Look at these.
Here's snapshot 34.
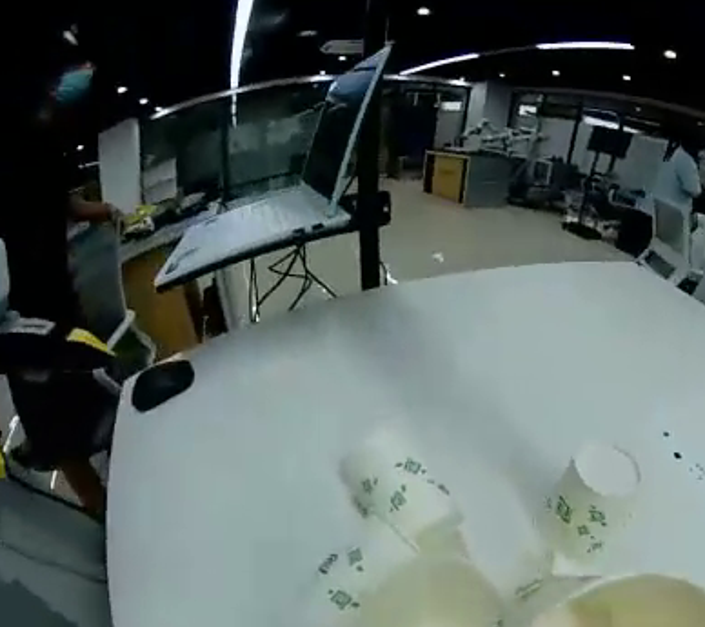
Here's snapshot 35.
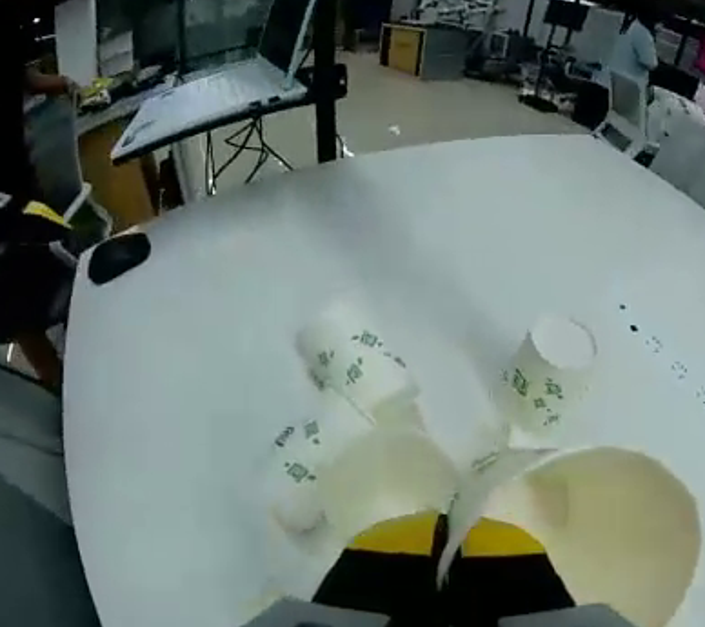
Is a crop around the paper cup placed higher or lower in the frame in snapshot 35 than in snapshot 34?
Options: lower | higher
higher
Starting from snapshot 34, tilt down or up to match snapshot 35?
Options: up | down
down
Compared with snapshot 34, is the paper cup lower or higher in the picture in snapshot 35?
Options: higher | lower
higher
